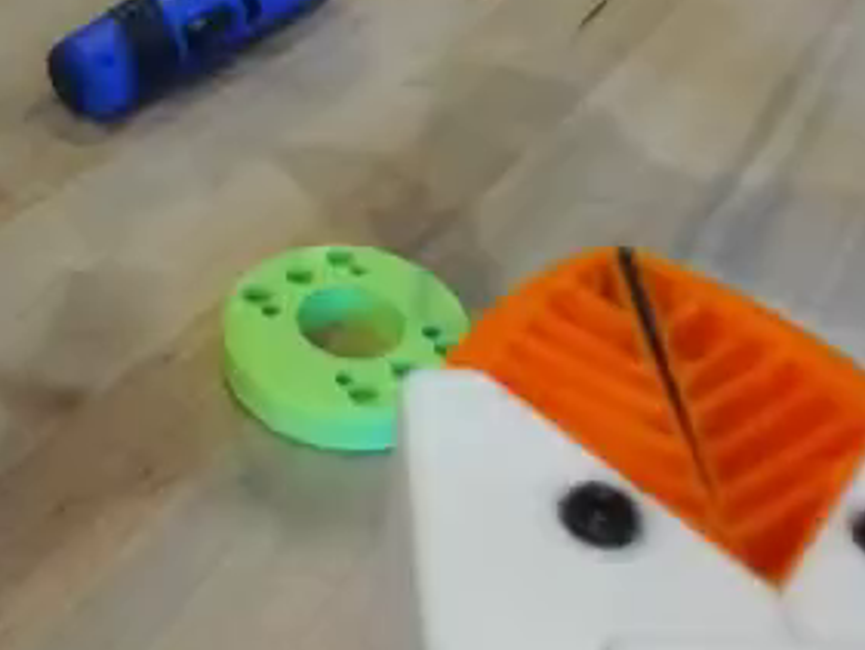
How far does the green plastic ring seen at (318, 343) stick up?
2.0 cm.
